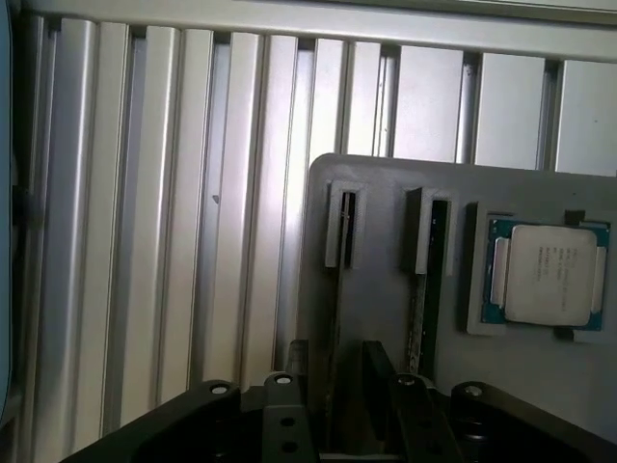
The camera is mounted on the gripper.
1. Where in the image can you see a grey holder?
(377,178)
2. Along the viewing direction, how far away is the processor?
6.3in
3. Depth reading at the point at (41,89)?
7.1in
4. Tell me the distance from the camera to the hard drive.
No hard drive in this image
